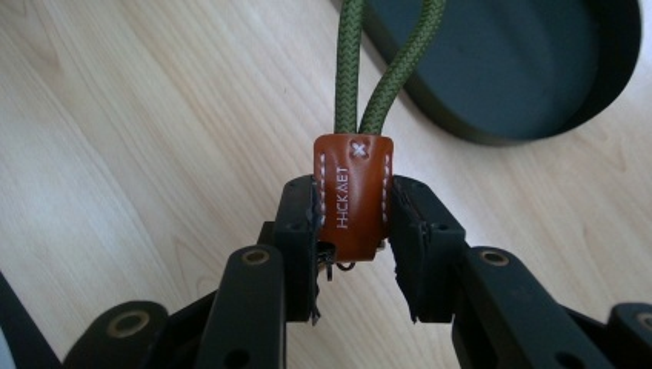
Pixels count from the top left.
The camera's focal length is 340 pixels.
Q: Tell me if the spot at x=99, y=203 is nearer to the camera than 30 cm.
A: yes
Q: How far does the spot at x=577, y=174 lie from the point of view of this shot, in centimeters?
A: Estimated at 23.3 cm.
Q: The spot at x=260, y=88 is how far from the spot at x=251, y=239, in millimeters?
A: Roughly 101 mm.
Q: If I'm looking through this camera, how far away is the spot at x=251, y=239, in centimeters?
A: Maybe 21.9 cm.
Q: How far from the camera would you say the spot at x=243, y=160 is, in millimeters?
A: Around 222 mm.
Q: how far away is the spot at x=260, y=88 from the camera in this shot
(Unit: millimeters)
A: It's roughly 225 mm from the lens.
